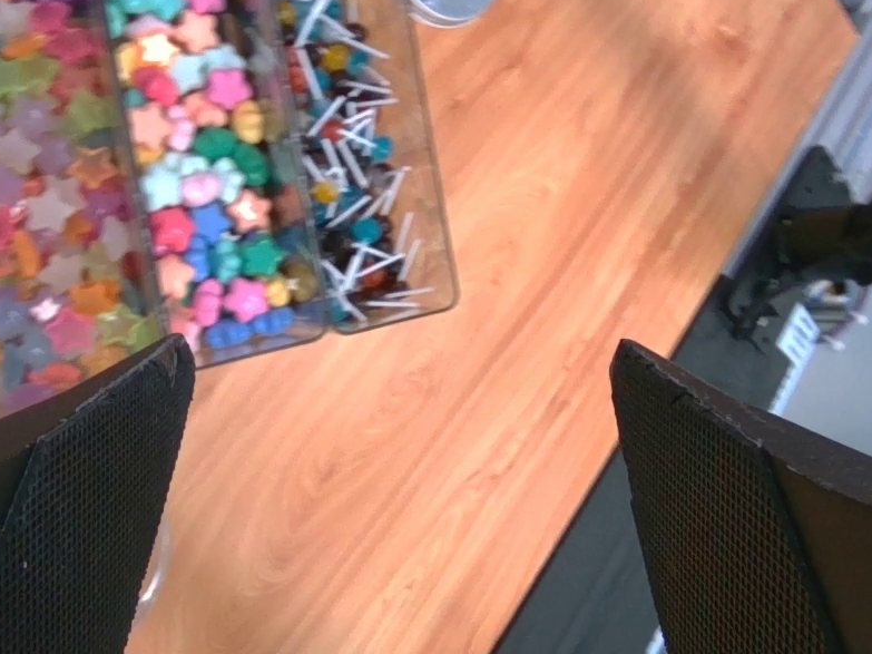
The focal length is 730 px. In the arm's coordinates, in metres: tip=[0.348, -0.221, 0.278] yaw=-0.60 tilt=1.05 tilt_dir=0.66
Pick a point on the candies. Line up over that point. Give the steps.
Candies: pixel (182, 153)
Spot straight below the gripper: (170, 335)
Gap right in the image ≈ -0.001 m
Gap up in the image ≈ 0.095 m
Image right, in the arm's axes = (cos(yaw), sin(yaw)) = (cos(-0.60), sin(-0.60)) = (0.825, -0.565)
Image up, in the arm's axes = (-sin(yaw), cos(yaw)) = (0.565, 0.825)
Move = gap right * image right + gap up * image up = -0.001 * (0.825, -0.565) + 0.095 * (0.565, 0.825) = (0.053, 0.079) m
New position = tip + move = (0.348, -0.221) + (0.053, 0.079) = (0.401, -0.142) m
Distance to move = sqrt(0.053^2 + 0.079^2) = 0.095 m
Already lined up (within 0.02 m)? 0.095 >= 0.02, so no
